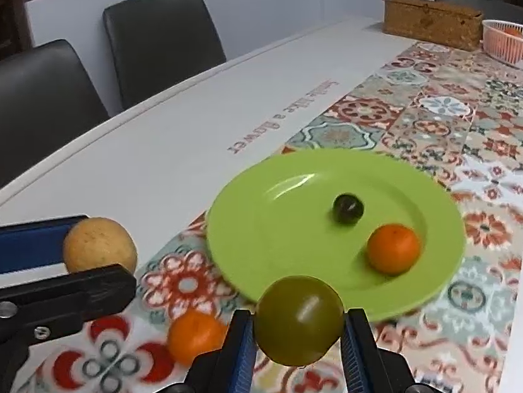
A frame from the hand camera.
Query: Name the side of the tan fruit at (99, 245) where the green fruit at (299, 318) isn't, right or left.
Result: Left.
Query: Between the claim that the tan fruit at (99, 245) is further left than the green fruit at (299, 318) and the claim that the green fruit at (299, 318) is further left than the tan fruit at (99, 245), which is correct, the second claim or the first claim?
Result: The first claim.
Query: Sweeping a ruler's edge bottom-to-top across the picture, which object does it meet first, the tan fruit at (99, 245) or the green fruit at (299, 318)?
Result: The green fruit.
